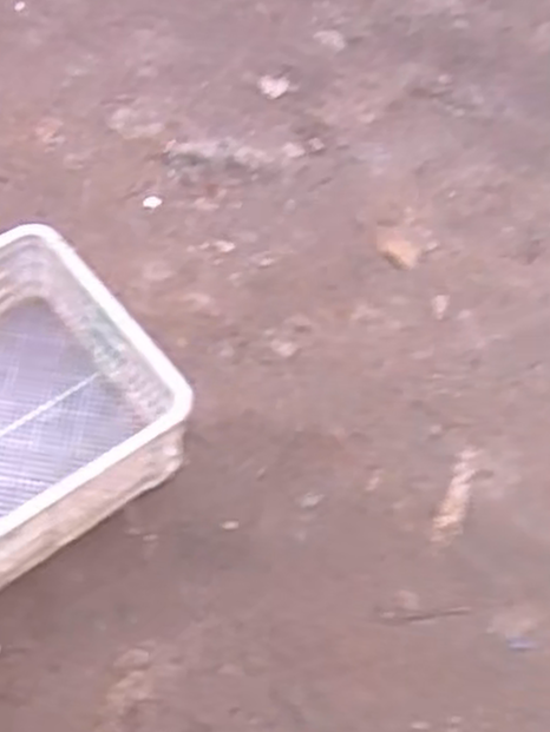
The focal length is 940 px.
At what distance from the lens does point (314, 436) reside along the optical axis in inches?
56.51

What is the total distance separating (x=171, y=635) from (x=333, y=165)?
91.2cm

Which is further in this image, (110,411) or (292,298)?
(292,298)

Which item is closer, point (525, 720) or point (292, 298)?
point (525, 720)

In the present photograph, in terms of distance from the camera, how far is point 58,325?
1.455 metres

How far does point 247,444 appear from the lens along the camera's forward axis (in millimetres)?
1418

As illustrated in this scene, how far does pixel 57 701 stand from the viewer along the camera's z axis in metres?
1.195

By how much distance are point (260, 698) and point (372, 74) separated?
1.219 metres

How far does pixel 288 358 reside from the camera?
4.950ft

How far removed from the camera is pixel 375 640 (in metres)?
1.294

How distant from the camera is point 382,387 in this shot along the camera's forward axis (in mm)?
1511

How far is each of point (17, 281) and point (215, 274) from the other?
33.9 centimetres

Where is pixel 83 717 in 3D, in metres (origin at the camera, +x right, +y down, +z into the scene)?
(-0.234, 0.415, 1.189)

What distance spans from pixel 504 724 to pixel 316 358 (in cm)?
55.0

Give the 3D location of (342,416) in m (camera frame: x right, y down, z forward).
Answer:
(0.098, 0.071, 1.463)

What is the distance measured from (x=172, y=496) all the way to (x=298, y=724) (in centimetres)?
32.3

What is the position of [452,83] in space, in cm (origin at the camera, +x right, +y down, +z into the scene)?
(36.5, -58.3, 191.8)

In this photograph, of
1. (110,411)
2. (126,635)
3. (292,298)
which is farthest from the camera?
(292,298)

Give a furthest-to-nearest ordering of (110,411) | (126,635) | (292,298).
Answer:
(292,298), (110,411), (126,635)

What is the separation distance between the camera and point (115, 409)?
1400mm

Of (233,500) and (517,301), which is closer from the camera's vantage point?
(233,500)

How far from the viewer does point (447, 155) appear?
1.811 metres

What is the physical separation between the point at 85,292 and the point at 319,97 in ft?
2.478
